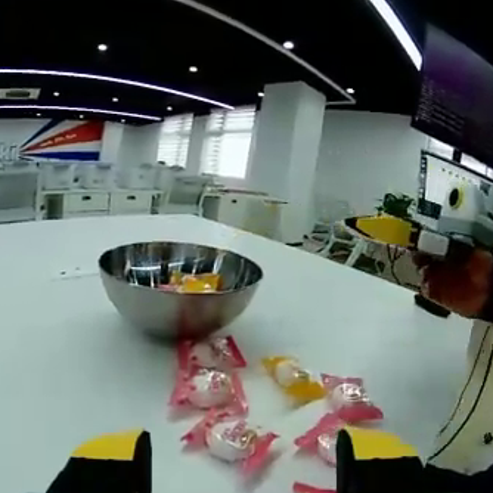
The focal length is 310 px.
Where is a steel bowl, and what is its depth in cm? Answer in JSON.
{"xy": [135, 270], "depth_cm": 40.7}
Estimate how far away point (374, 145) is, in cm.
440.8
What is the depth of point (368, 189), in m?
4.578
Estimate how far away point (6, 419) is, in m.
0.188
